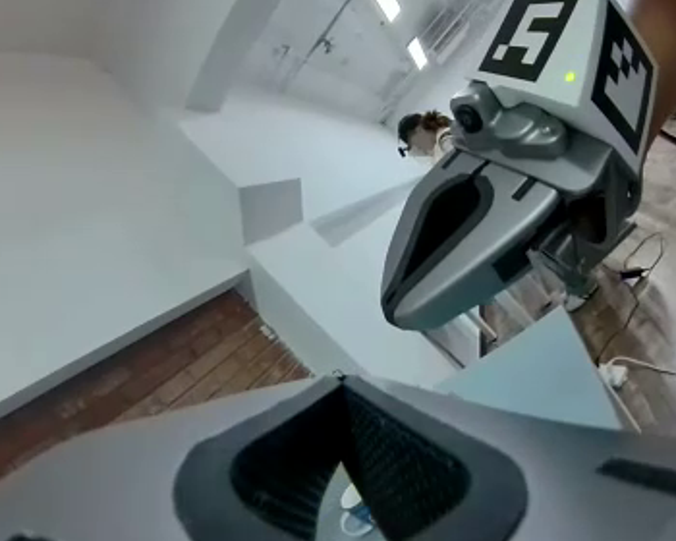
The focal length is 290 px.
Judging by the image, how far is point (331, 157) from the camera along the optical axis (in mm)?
2333

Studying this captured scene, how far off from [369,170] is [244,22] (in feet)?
6.672

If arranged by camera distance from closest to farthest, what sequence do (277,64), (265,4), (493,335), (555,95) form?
(555,95), (265,4), (493,335), (277,64)

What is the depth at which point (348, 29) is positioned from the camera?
2.901 m

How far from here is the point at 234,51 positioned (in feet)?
3.240

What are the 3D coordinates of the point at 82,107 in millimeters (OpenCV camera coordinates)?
(-1170, -713, 941)

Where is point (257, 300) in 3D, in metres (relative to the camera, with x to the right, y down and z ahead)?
(-0.307, 0.118, 1.100)

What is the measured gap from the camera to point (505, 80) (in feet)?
0.395

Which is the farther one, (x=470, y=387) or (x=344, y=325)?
(x=344, y=325)

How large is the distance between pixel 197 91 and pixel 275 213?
639mm

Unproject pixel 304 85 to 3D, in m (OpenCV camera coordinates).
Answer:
(-0.410, -2.211, 3.078)

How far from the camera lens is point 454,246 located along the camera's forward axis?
0.141m

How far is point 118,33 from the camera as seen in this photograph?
3.341ft

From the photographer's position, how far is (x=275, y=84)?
2702 mm

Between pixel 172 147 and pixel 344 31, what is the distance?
10.377 ft

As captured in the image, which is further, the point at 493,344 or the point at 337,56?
the point at 337,56

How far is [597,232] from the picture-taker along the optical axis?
0.119 m

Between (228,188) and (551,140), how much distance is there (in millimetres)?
991

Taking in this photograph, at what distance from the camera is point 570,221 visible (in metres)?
0.119

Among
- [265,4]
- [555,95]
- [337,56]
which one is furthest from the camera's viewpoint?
[337,56]

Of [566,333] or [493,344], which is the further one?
[493,344]

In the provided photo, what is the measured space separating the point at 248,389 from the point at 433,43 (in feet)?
19.471

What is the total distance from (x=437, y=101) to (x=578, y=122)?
594.6 centimetres
